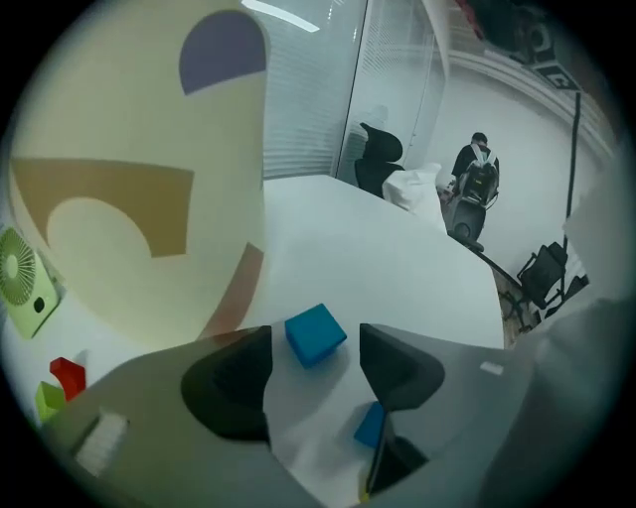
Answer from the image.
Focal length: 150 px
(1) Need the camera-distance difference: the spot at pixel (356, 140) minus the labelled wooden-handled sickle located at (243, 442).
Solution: not in the image
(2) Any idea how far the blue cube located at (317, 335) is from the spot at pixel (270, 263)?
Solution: ~108 millimetres
